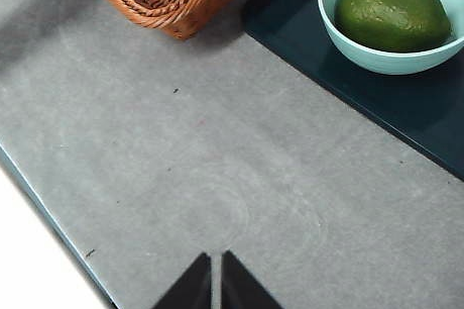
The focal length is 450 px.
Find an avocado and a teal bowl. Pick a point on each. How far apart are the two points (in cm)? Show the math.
Avocado: pixel (392, 15), depth ≈ 33.0 cm
Teal bowl: pixel (408, 59), depth ≈ 31.1 cm
Difference across the image ≈ 3.6 cm
Depth difference = 33.0 - 31.1 = 1.9 cm
Total distance = √(difference across the image² + depth difference²) = √(3.6² + 1.9²) = 4.1 cm
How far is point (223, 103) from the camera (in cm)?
39.4
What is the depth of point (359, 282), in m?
0.31
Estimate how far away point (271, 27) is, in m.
0.41
